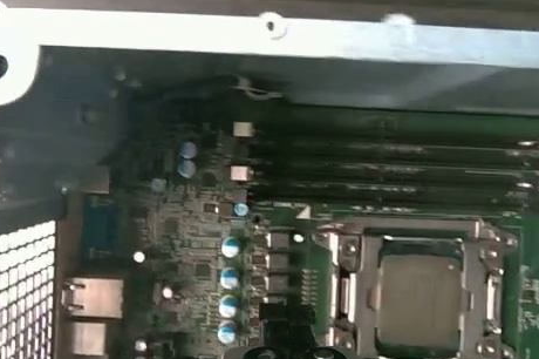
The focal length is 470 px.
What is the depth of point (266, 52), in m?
0.084
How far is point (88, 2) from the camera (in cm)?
8.3
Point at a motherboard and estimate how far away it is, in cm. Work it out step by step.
Position in the image: (461, 242)
Edge pixels: (355, 351), (372, 110)
Size in the image = √((372 − 355)² + (351 − 110)²) = 242 px
True size ≈ 11.8 cm
Distance = focal length × true size ÷ size in the image = 470 × 11.8 ÷ 242 = 22.9 cm
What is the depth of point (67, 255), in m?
0.203
